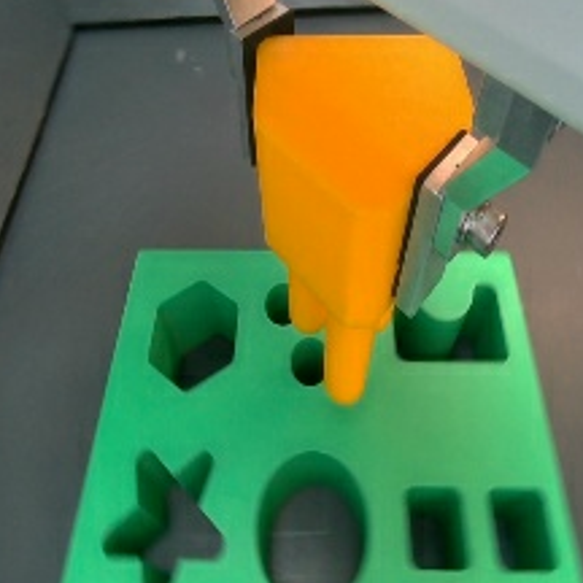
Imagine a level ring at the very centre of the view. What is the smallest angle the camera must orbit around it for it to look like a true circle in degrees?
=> 33
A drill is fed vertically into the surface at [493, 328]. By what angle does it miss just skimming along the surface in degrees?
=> 1
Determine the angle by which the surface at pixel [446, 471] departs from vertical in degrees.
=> 89
